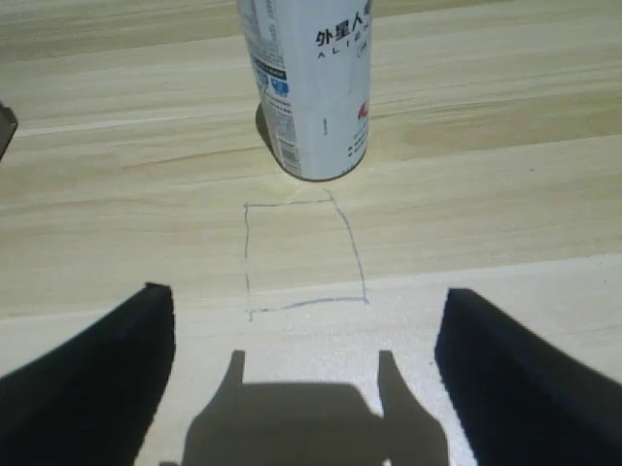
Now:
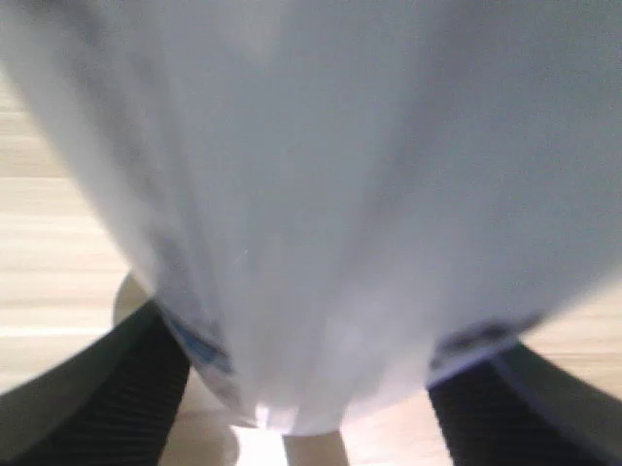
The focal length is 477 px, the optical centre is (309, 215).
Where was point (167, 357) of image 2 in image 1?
on the gripper
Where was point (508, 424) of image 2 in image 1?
on the gripper
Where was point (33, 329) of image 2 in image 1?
[127, 123]
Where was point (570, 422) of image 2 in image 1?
on the gripper
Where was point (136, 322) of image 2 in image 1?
on the gripper
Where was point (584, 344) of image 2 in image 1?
[485, 99]
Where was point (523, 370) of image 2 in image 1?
on the gripper
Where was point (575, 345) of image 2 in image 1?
[477, 100]
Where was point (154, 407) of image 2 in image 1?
on the gripper
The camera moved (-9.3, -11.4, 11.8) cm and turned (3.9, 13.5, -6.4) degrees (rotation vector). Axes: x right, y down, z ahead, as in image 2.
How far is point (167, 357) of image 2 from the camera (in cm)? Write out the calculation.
Match in image 1: it moves with the camera, so can't triangulate
Depth by eye ≈ 10.1 cm
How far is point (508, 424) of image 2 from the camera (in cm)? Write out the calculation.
Match in image 1: it moves with the camera, so can't triangulate
Depth by eye ≈ 7.7 cm
